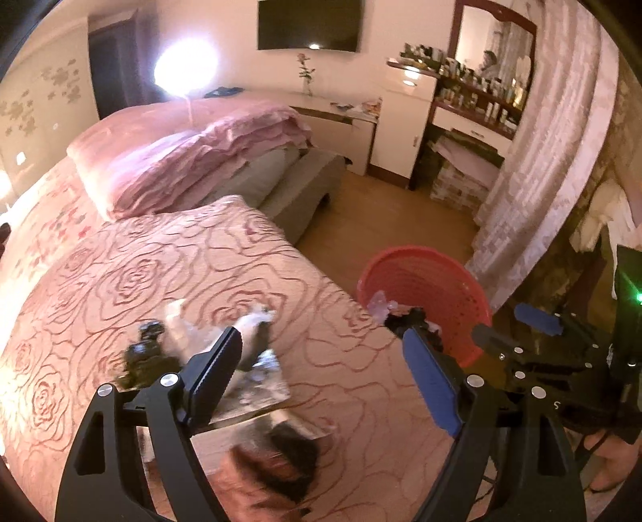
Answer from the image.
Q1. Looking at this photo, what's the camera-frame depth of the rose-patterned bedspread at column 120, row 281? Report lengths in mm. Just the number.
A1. 237

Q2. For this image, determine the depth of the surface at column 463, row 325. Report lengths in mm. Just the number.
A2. 335

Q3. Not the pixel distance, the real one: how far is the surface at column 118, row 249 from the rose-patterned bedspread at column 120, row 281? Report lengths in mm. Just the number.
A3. 97

